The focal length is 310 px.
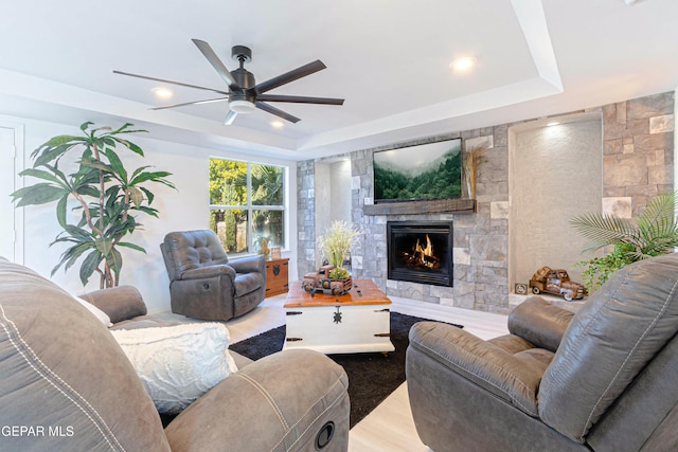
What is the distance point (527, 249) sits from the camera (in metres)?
3.74

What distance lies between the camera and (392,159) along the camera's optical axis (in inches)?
172

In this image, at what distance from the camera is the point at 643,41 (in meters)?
1.89

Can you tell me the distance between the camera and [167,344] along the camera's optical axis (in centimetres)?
89

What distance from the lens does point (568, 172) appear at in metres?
3.47

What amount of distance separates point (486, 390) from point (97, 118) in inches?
156

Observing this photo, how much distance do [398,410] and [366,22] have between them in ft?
7.88

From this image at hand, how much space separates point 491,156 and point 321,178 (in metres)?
2.84

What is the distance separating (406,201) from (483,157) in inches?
43.0

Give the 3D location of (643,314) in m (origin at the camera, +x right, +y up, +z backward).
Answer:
(0.78, -0.23, -0.79)

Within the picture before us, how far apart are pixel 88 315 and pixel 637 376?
52.7 inches

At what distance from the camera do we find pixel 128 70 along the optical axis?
2.53 m

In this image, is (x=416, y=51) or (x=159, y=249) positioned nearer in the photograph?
(x=416, y=51)

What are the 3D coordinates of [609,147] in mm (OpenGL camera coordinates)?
(2577, 746, -2945)

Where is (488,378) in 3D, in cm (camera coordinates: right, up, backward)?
(55, -56, -113)

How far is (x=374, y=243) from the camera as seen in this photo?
4.62 metres

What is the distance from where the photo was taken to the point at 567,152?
347 cm

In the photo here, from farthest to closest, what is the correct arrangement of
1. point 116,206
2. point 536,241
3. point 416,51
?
point 536,241
point 116,206
point 416,51

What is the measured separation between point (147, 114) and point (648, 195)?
4.89m

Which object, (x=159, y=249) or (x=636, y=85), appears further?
(x=159, y=249)

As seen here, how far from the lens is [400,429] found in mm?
1706

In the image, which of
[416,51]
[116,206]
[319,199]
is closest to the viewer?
[416,51]

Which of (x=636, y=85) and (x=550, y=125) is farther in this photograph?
(x=550, y=125)
